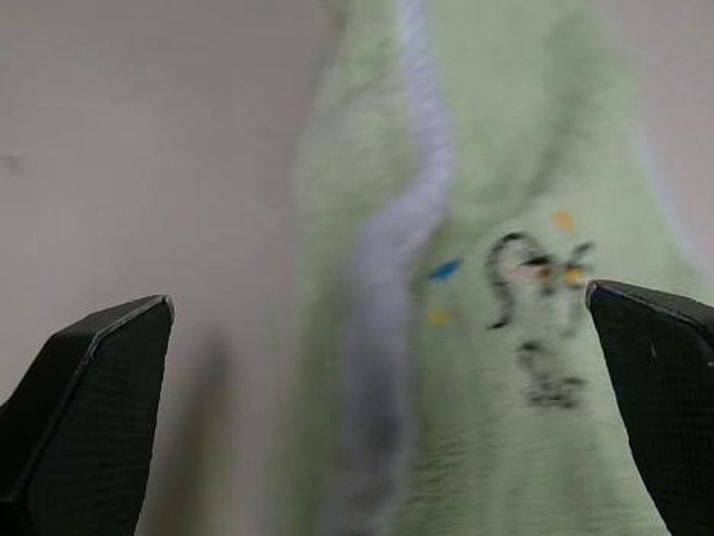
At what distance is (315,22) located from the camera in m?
0.207

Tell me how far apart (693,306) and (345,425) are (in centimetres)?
7.1

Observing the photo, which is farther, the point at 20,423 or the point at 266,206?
the point at 266,206

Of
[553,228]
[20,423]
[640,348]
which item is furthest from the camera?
[553,228]

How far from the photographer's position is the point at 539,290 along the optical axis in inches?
6.89

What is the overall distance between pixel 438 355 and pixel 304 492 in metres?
0.047

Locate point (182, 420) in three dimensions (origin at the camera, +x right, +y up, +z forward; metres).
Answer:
(-0.035, -0.031, 0.120)

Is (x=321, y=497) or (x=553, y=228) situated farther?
(x=553, y=228)

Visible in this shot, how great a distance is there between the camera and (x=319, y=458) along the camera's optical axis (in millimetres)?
123

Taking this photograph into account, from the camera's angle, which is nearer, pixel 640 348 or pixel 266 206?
pixel 640 348

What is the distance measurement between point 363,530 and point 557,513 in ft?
0.161

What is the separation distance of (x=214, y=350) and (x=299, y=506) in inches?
1.46

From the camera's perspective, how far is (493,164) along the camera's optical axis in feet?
0.660

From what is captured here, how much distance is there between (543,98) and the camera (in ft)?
0.801

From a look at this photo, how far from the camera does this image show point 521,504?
136 millimetres

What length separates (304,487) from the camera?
12.0cm

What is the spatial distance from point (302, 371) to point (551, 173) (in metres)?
0.129

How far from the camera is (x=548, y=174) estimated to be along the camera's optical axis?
8.44 inches

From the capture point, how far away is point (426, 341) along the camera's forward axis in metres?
0.148

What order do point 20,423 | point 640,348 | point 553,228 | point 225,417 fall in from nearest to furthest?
1. point 20,423
2. point 640,348
3. point 225,417
4. point 553,228

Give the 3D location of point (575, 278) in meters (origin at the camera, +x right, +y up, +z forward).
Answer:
(0.066, -0.003, 0.186)

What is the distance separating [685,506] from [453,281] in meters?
0.090

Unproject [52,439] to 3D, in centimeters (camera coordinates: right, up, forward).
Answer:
(-3.1, -1.7, 5.9)
